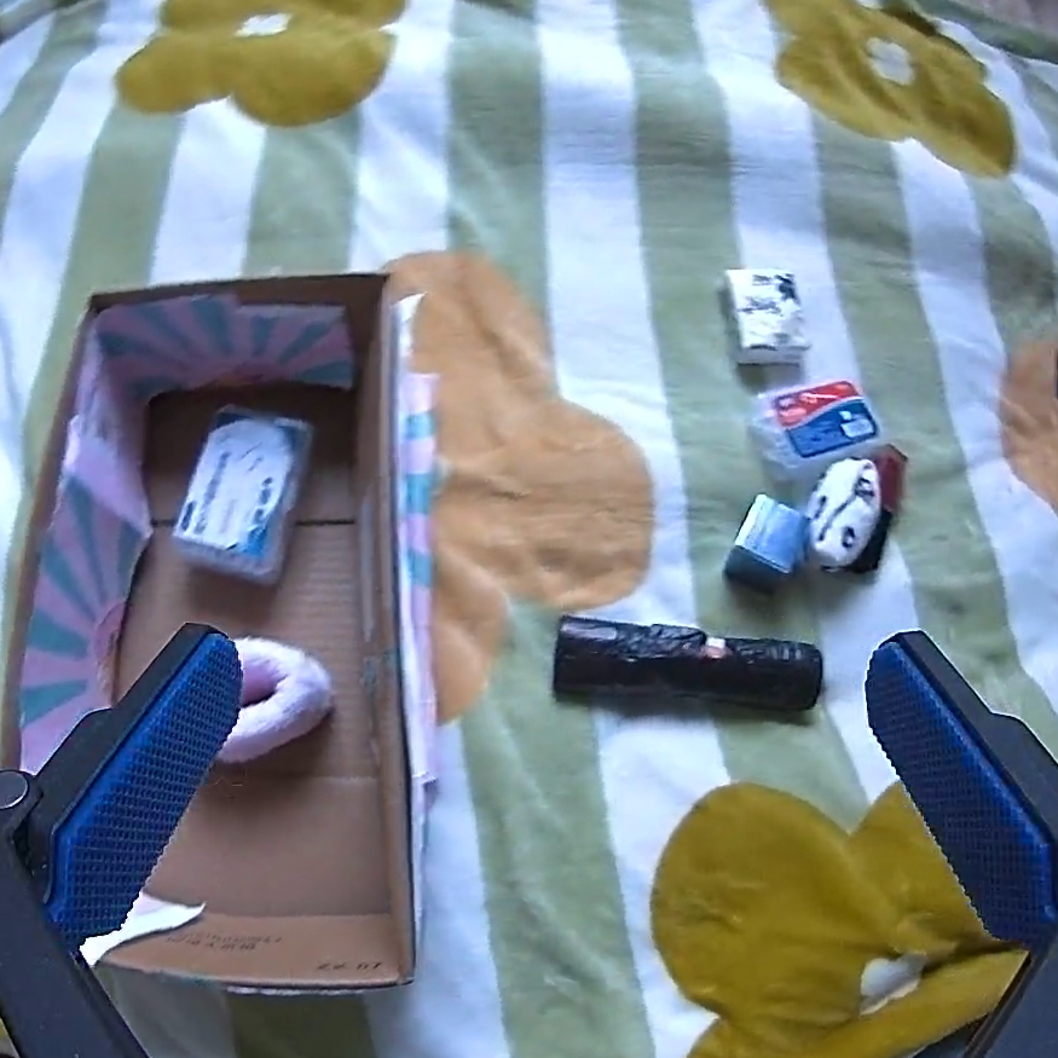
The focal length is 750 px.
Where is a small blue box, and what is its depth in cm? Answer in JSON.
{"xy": [768, 548], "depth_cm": 38.9}
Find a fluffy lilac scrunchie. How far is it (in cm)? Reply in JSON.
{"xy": [284, 684], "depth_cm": 30.3}
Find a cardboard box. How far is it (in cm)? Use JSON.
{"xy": [298, 848], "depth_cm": 30.4}
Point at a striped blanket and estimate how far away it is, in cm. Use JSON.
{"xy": [553, 105], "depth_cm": 51.7}
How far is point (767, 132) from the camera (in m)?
0.521
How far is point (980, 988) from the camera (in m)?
0.254
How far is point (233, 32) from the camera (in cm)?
53.1
